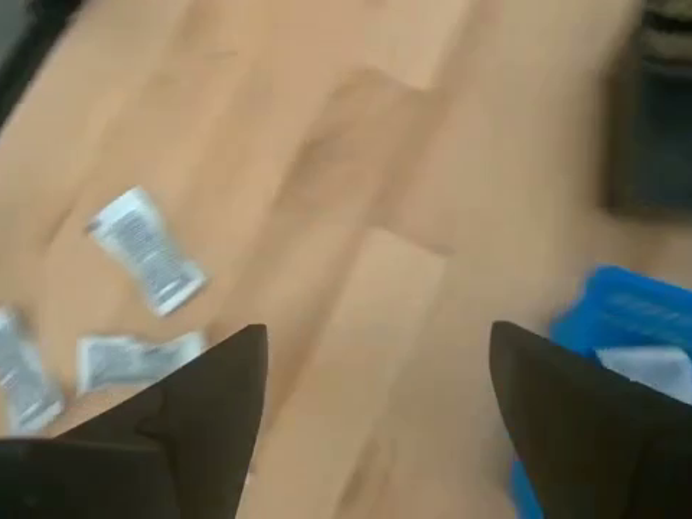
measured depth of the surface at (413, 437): 0.219 m
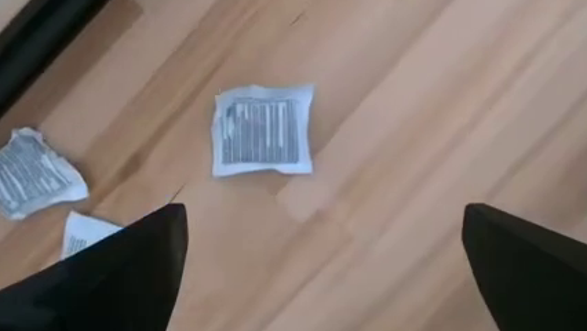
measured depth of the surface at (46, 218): 0.231 m
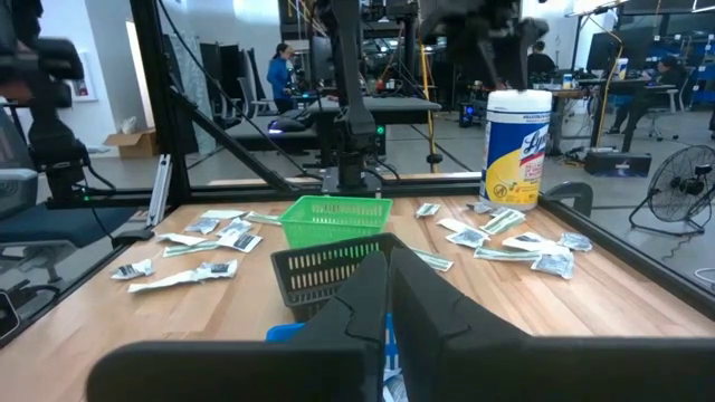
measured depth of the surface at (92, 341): 0.363 m
